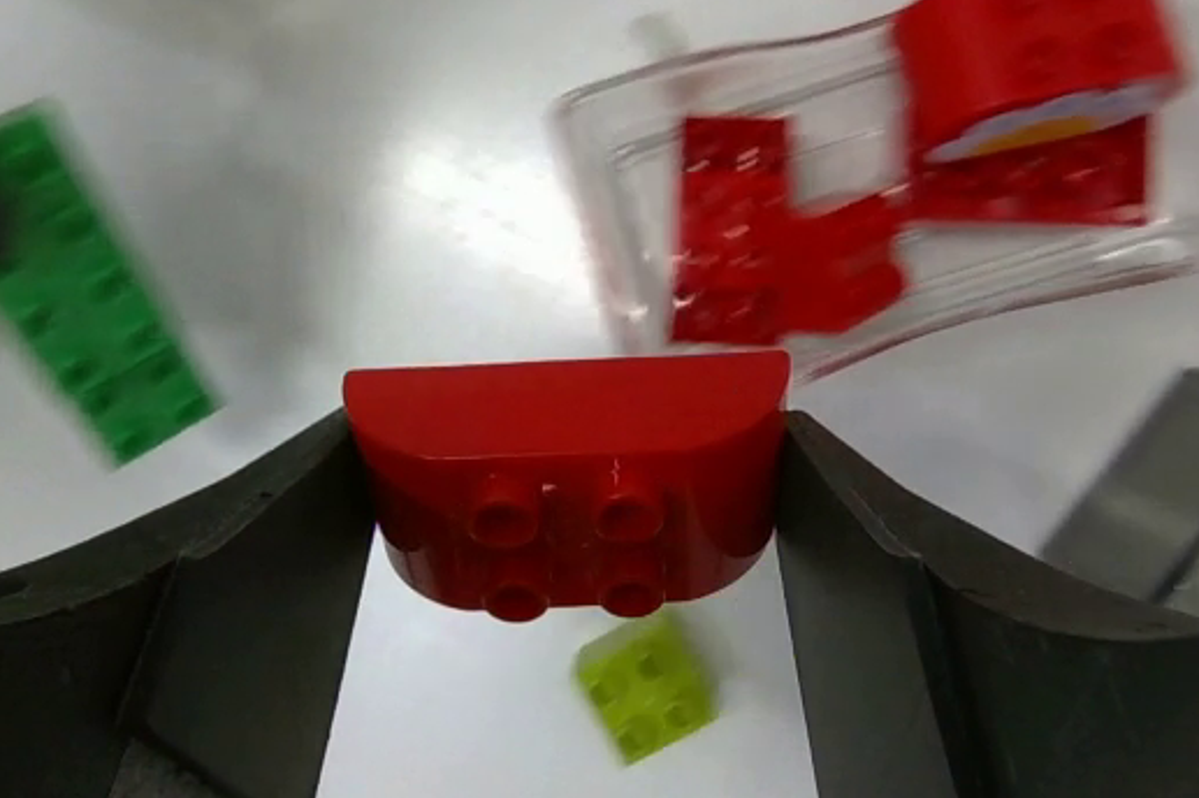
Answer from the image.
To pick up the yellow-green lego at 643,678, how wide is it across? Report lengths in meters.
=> I'd say 0.032 m.
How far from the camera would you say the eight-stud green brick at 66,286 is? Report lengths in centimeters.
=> Close to 20.0 cm.
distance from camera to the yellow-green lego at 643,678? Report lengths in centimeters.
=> Close to 25.8 cm.
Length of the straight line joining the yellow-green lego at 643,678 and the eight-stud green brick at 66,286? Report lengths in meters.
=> Roughly 0.180 m in a straight line.
